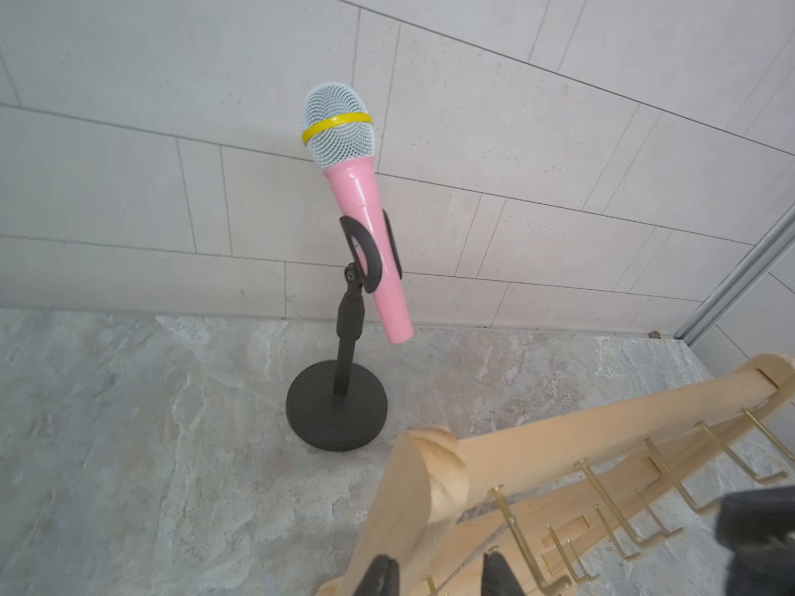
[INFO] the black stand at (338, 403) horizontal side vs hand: left
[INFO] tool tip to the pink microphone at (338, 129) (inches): 10.0
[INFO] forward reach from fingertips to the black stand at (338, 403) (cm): 28.5
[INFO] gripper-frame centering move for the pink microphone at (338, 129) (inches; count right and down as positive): [-2.7, -3.9]
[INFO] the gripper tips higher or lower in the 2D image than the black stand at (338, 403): lower
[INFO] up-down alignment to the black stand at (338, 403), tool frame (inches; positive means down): 5.8
